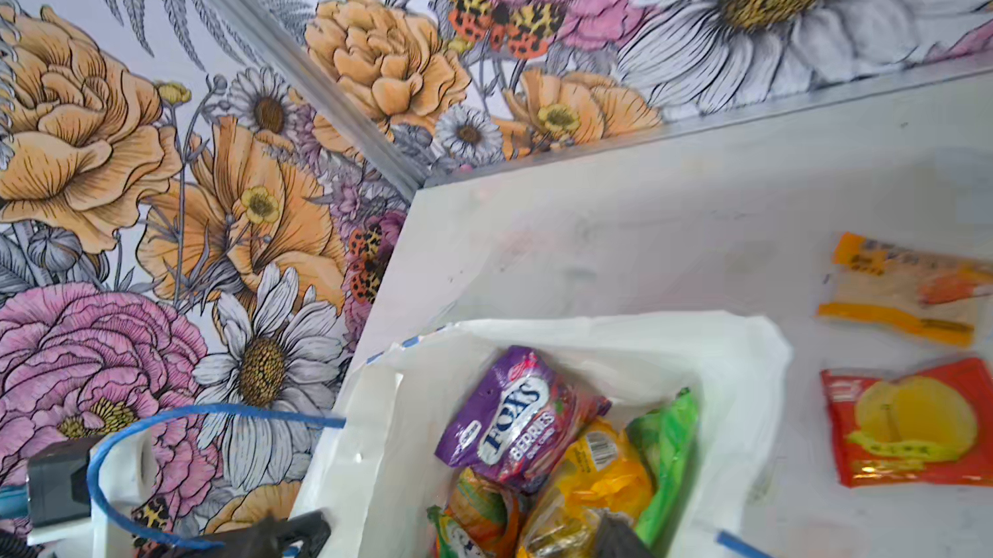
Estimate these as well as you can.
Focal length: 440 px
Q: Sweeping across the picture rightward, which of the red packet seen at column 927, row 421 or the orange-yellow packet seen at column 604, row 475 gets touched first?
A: the orange-yellow packet
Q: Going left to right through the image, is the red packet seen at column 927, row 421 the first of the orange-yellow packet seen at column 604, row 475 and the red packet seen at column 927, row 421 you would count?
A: no
